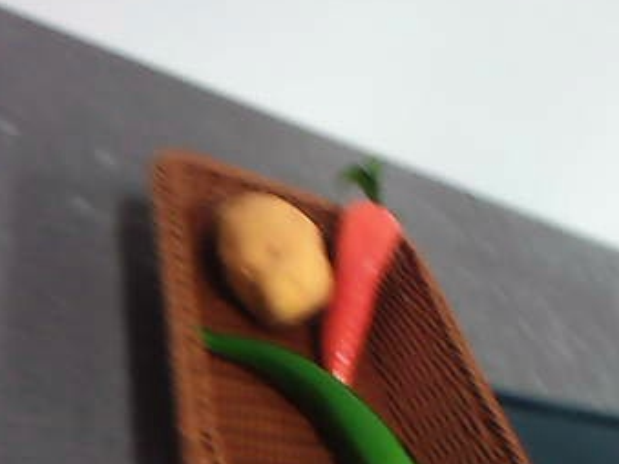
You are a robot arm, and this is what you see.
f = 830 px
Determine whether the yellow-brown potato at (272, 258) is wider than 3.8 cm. Yes.
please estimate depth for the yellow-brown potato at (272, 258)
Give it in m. It's roughly 0.473 m from the lens.
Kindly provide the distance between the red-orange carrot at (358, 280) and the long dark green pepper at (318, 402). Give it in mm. Straight line: 104 mm.
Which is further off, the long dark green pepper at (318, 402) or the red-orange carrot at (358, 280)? the red-orange carrot
